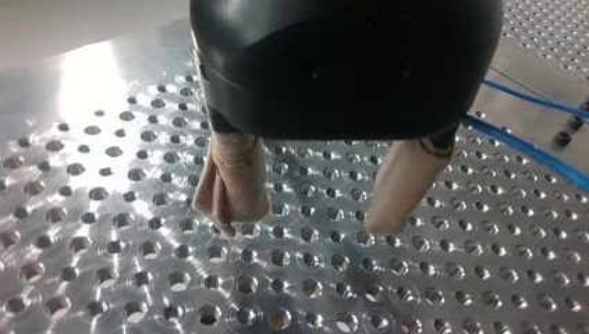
[request] Which one is less deep in the scene, point (575, 203) or point (440, 240)? Tell me briefly.
[reply] That would be point (440, 240).
[request] Which one is less deep in the scene, point (362, 185) or point (6, 41)? Tell me briefly.
[reply] That would be point (362, 185).
[request] Depth estimate for point (174, 284), please. A rough figure will do. Tell me briefly.
[reply] It's 176 mm away.
